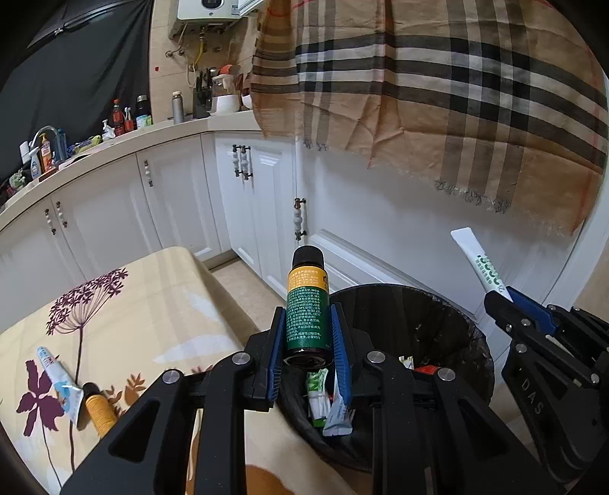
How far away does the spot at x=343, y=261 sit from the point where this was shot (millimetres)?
Around 548 mm.
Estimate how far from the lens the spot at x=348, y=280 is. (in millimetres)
It's roughly 561 mm from the lens.
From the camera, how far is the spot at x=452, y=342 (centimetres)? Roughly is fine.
It's 29 cm away.
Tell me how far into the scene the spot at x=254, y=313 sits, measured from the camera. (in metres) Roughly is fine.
It's roughly 0.98 m from the lens.
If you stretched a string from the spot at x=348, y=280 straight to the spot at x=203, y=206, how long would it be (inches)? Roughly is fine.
They're about 31 in apart.
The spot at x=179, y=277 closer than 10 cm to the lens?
No.
